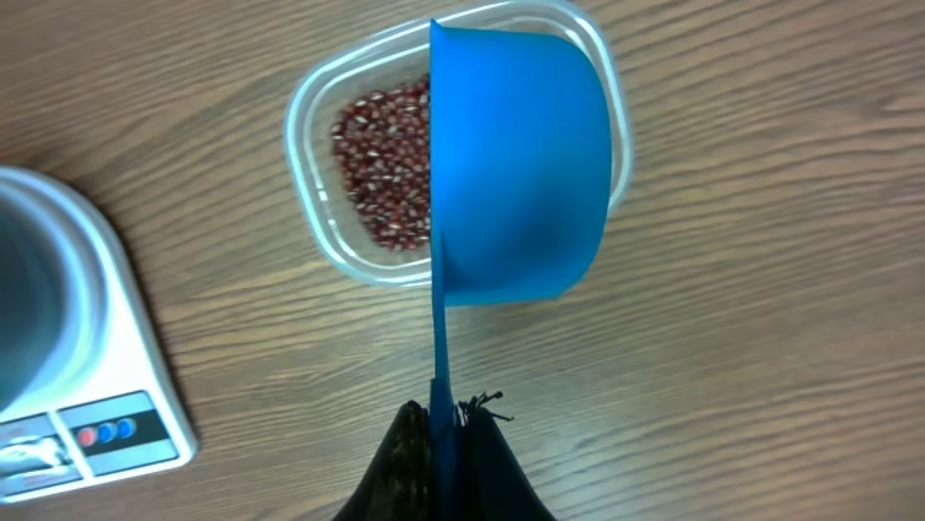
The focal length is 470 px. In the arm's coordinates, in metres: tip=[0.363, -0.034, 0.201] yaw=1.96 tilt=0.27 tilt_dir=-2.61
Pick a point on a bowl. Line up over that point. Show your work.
Bowl: pixel (383, 64)
Going straight down, the gripper lands at: (473, 261)
Error right in the picture ≈ -0.042 m
Error up in the picture ≈ 0.105 m
Picture right, in the arm's axes = (cos(yaw), sin(yaw)) = (cos(1.96), sin(1.96)) = (-0.379, 0.925)
Picture up, in the arm's axes = (-sin(yaw), cos(yaw)) = (-0.925, -0.379)
Move = error right · picture right + error up · picture up = -0.042 · (-0.379, 0.925) + 0.105 · (-0.925, -0.379) = (-0.081, -0.079) m
Goal = tip + move = (0.363, -0.034) + (-0.081, -0.079) = (0.282, -0.113) m
Length of the move = √((-0.081)² + (-0.079)²) = 0.113 m
Lined up before moving (within 0.02 m)? 0.113 ≥ 0.02, so no
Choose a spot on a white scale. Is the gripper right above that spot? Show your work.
White scale: pixel (94, 424)
Going straight down, the gripper lands at: (473, 261)
Error right in the picture ≈ -0.253 m
Error up in the picture ≈ -0.113 m
Picture right, in the arm's axes = (cos(yaw), sin(yaw)) = (cos(1.96), sin(1.96)) = (-0.379, 0.925)
Picture up, in the arm's axes = (-sin(yaw), cos(yaw)) = (-0.925, -0.379)
Move = error right · picture right + error up · picture up = -0.253 · (-0.379, 0.925) + (-0.113) · (-0.925, -0.379) = (0.200, -0.191) m
Goal = tip + move = (0.363, -0.034) + (0.200, -0.191) = (0.563, -0.225) m
Length of the move = √(0.200² + (-0.191)²) = 0.277 m
Lined up (within 0.02 m)? 0.277 ≥ 0.02, so no
